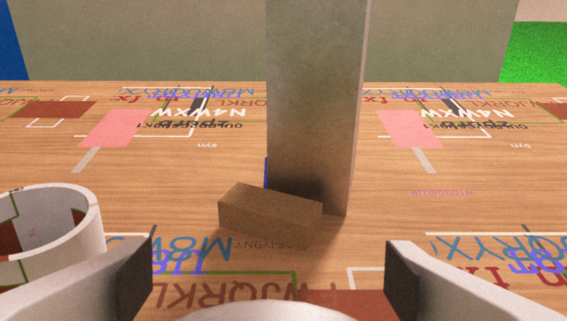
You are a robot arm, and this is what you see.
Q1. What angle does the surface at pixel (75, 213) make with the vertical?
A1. 2 deg

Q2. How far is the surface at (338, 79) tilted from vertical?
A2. 0 deg

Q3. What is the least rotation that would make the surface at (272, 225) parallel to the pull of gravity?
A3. 0 deg

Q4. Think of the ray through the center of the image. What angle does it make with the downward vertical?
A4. 61 deg

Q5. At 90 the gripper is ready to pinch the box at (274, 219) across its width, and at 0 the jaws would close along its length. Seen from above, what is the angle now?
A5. 25 deg

